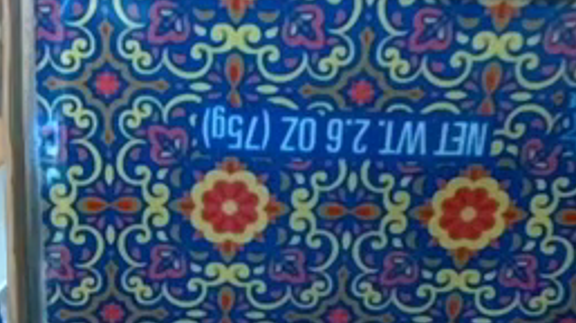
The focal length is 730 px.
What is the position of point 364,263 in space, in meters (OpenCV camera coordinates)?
(0.007, 0.010, 0.068)

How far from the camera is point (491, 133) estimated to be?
0.223 ft

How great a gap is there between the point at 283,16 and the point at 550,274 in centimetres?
3.5

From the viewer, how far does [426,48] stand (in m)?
0.066

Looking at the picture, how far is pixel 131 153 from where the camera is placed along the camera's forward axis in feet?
0.213

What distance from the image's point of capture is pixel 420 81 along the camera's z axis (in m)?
0.066

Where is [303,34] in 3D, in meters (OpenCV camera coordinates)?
(0.001, -0.011, 0.065)

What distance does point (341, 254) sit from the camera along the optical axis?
0.223ft

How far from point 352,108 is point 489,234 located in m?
0.018

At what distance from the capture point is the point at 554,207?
2.73 inches

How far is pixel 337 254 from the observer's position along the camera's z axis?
68 mm

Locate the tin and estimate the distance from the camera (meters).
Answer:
[337, 297], 0.068 meters

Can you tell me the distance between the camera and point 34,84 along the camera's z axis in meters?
0.064
